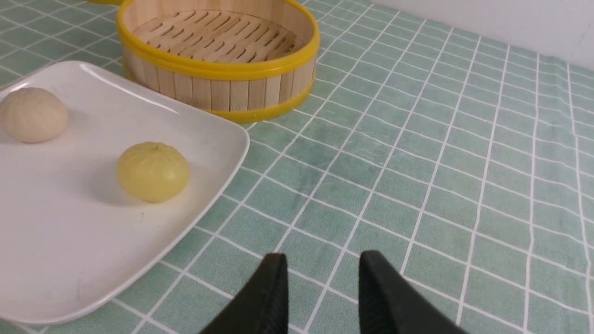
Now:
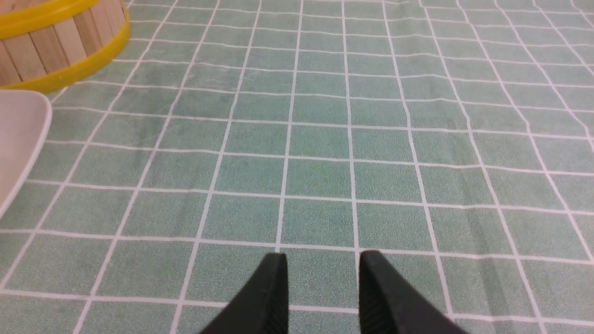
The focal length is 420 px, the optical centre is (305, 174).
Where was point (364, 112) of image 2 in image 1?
[492, 223]
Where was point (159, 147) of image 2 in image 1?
[313, 197]
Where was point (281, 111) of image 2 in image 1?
[417, 197]
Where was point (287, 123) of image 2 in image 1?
[420, 210]
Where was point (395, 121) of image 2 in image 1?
[518, 241]
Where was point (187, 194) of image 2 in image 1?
[326, 245]
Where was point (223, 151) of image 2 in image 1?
[361, 217]
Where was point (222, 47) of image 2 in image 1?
[380, 122]
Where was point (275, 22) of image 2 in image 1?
[431, 111]
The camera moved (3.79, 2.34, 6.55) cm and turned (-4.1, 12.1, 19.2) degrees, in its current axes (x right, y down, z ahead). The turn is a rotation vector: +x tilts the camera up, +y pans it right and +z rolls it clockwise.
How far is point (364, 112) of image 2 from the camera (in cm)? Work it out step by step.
Match in image 1: (492, 223)
Lens distortion: small
Corrected for the turn = (492, 223) rotated by (4.1, -12.1, -19.2) degrees = (395, 145)
Shift in y = 145 - 112 = 33 px
Pixels from centre = 145 - 174 = -29 px
Depth = (focal length × move down - pixels from centre × move ahead) / shift = (420 × 2.34 - (-29) × 6.55) / 33 = (982.8 - (-189.95)) / 33 = 1172.75 / 33 = 35.5 cm
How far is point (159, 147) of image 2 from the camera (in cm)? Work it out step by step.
Match in image 1: (313, 197)
Lens distortion: small
Corrected for the turn = (313, 197) rotated by (4.1, -12.1, -19.2) degrees = (227, 178)
Shift in x = 227 - 159 = 68 px
Pixels from centre = 227 - 305 = -78 px
Depth = (focal length × move right - pixels from centre × move ahead) / shift = (420 × 3.79 - (-78) × 6.55) / 68 = (1591.8 - (-510.9)) / 68 = 2102.7 / 68 = 30.9 cm
